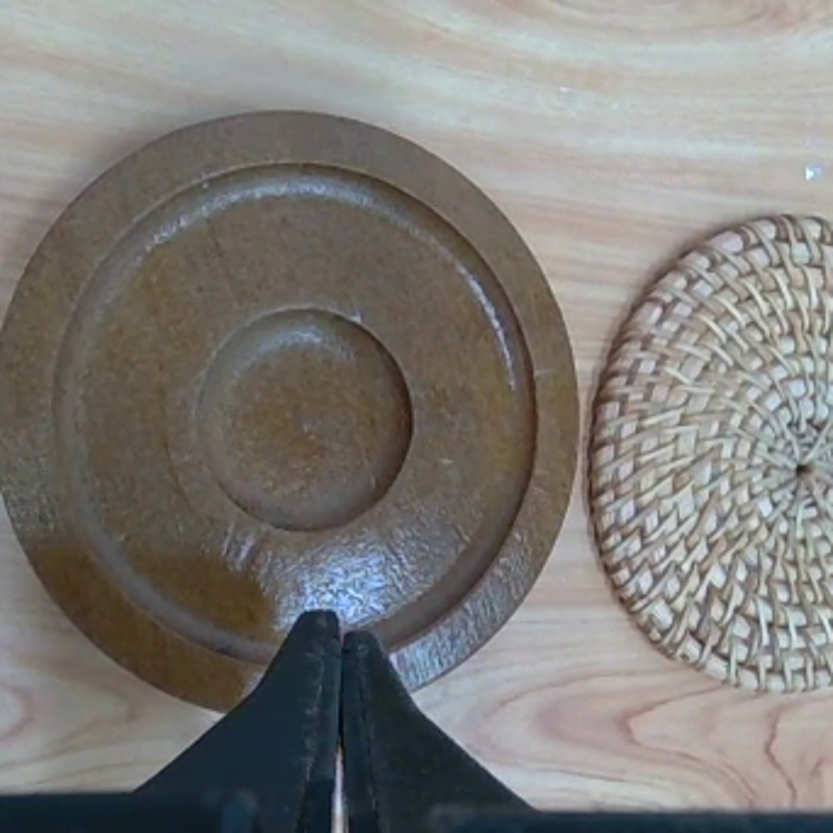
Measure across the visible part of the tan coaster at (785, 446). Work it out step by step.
True span ≈ 10.6 cm
Edge pixels: (784, 217), (784, 690)
Span in the image = 690 - 217 = 473 px
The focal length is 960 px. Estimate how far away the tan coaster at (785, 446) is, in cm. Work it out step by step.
Distance = focal length * true span / span in the image = 960 * 10.6 / 473 = 21.5 cm
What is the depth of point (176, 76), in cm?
17.1
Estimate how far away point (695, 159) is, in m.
0.205
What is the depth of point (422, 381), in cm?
18.1
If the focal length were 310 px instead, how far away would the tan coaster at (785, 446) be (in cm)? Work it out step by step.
Distance = focal length * true span / span in the image = 310 * 10.6 / 473 = 6.9 cm
